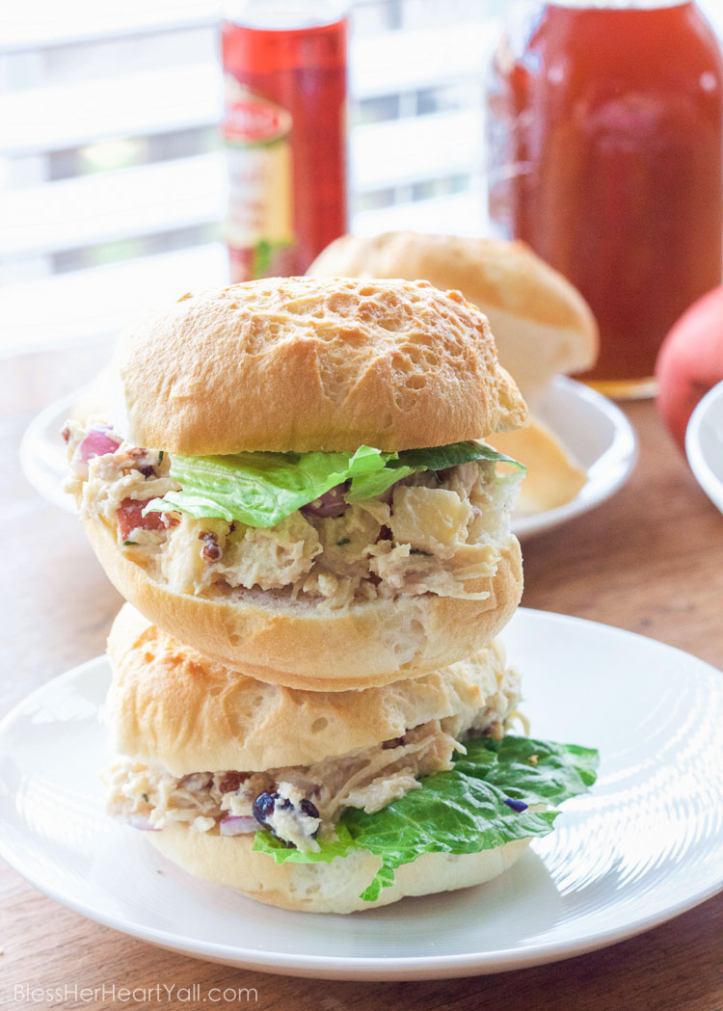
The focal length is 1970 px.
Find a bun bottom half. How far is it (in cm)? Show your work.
Position in the image: (319, 626)
Edge pixels: (114, 584), (493, 636)
Size in pixels = √((493 - 114)² + (636 - 584)²) = 383 px
Actual size ≈ 8.3 cm
Distance from the camera = focal length × actual size / size in pixels = 1970 × 8.3 / 383 = 42.7 cm
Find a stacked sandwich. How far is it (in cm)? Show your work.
Position in the image: (313, 592)
Edge pixels: (273, 283), (359, 905)
Size in pixels = √((359 - 273)² + (905 - 283)²) = 628 px
Actual size ≈ 13.9 cm
Distance from the camera = focal length × actual size / size in pixels = 1970 × 13.9 / 628 = 43.6 cm
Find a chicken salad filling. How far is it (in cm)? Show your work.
Position in the image: (310, 533)
Edge pixels: (67, 489), (509, 533)
Size in pixels = √((509 - 67)² + (533 - 489)²) = 444 px
Actual size ≈ 9.6 cm
Distance from the camera = focal length × actual size / size in pixels = 1970 × 9.6 / 444 = 42.6 cm
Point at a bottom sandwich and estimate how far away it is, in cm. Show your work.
Position in the image: (327, 776)
Edge pixels: (120, 751), (581, 791)
Size in pixels = √((581 - 120)² + (791 - 751)²) = 463 px
Actual size ≈ 10.6 cm
Distance from the camera = focal length × actual size / size in pixels = 1970 × 10.6 / 463 = 45.1 cm
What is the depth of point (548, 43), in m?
0.793
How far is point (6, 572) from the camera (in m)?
0.650
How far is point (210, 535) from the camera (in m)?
0.424
